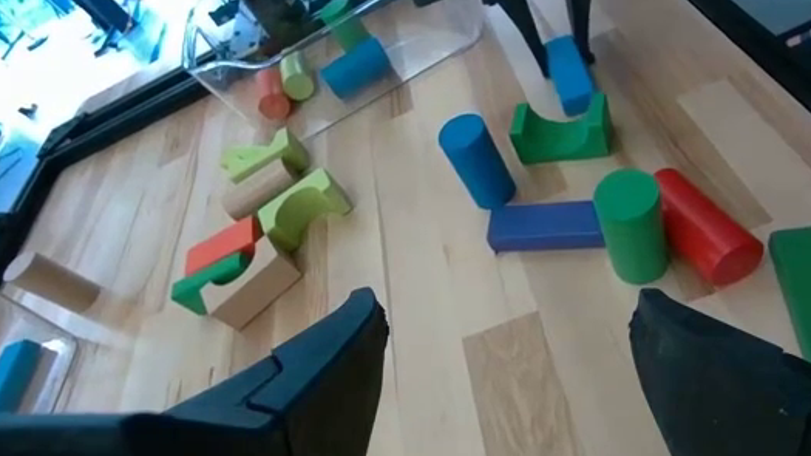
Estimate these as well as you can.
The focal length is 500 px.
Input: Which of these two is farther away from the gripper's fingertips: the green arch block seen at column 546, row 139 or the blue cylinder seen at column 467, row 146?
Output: the green arch block
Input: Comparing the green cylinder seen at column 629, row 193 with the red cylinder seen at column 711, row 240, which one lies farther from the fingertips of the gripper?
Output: the red cylinder
